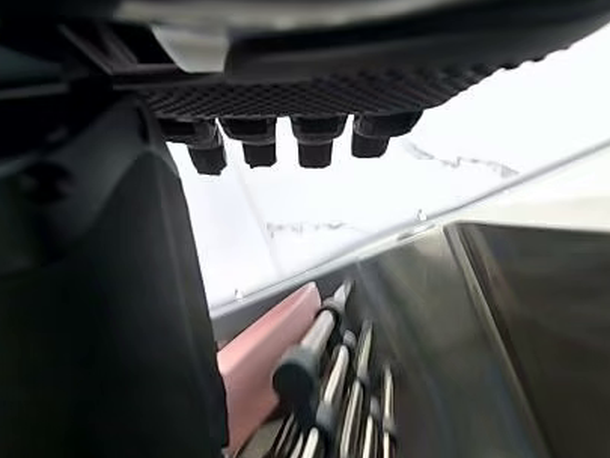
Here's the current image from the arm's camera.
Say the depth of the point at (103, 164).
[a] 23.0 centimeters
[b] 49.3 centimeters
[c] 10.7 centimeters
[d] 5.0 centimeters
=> d
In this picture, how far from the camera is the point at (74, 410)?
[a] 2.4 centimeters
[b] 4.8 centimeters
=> b
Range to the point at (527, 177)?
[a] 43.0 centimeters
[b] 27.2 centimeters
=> a
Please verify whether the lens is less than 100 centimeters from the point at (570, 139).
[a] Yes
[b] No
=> a
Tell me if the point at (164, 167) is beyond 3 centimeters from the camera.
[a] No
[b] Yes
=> b
